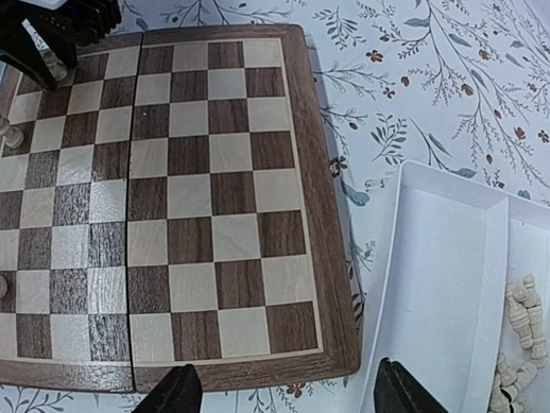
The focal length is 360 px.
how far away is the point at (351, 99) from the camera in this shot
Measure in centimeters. 30.6 centimeters
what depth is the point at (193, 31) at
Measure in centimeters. 28.6 centimeters
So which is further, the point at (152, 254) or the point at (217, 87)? the point at (217, 87)
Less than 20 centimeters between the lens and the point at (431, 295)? no
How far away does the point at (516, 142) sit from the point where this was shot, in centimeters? 31.1 centimeters
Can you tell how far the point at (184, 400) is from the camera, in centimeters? 8.6 centimeters
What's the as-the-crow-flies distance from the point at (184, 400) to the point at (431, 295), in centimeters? 22.1 centimeters
